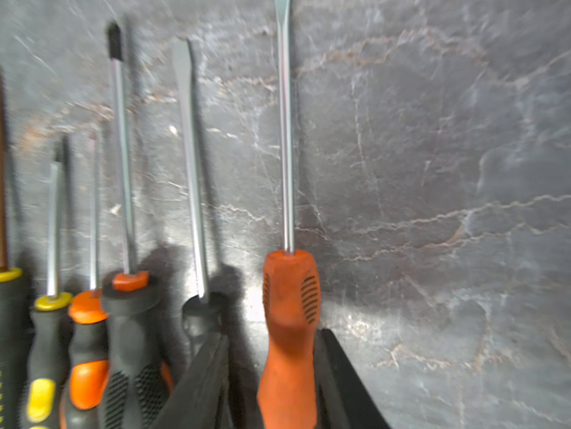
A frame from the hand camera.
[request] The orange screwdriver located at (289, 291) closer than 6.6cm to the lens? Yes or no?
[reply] no
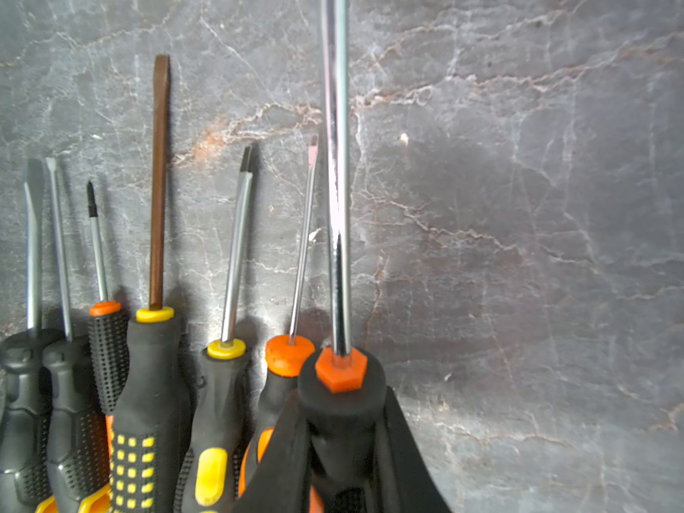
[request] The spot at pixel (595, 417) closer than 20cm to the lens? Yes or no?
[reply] yes
